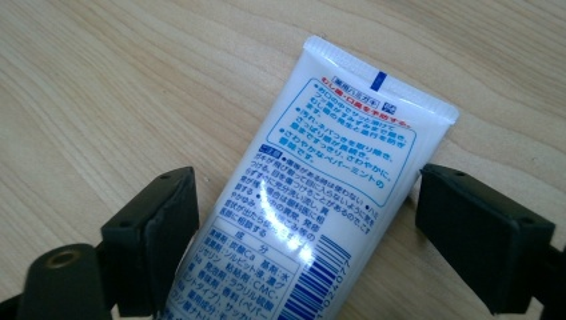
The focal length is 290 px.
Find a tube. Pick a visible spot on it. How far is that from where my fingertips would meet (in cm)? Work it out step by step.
Where the fingertips would meet: pixel (305, 176), depth ≈ 11.2 cm
Tube: pixel (334, 146), depth ≈ 10.1 cm
Ahead = object depth - fingertip depth = 10.1 - 11.2 = -1.1 cm
Right of the fingertips ≈ 0.9 cm
Down from the fingertips ≈ -1.1 cm
Straight-line distance = sqrt(ahead^2 + right^2 + down^2) = sqrt((-1.1)^2 + 0.9^2 + (-1.1)^2) = 1.8 cm
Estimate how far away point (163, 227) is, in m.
0.07
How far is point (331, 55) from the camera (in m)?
0.11
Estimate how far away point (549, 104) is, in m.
0.11
